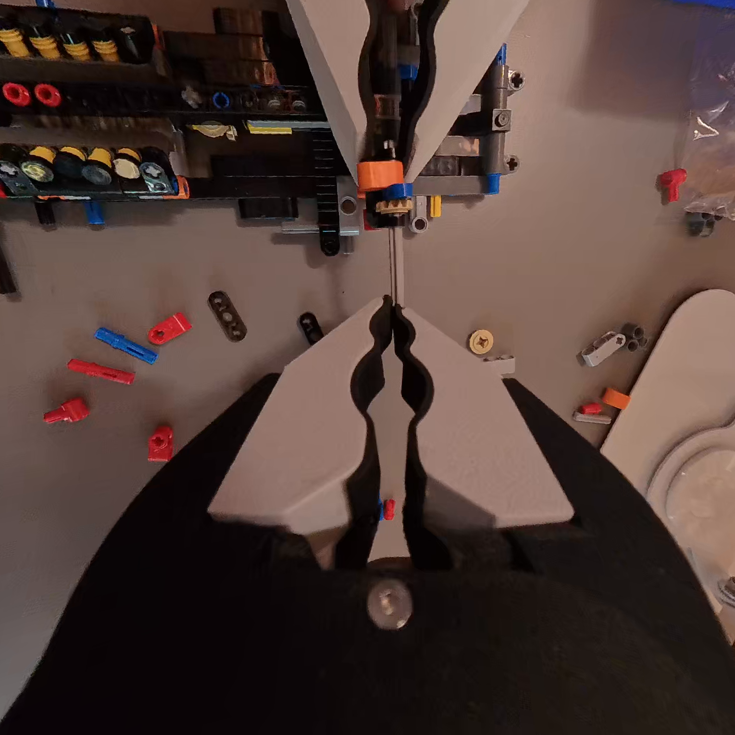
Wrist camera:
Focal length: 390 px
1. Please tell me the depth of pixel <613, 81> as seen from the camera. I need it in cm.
The camera is 16.4 centimetres from pixel <613, 81>.
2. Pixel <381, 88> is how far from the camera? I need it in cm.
12.7 centimetres.
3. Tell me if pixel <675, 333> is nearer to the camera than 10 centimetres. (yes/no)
no
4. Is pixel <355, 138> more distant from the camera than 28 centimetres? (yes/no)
no
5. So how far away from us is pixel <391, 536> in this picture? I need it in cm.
It's about 22.5 centimetres away.
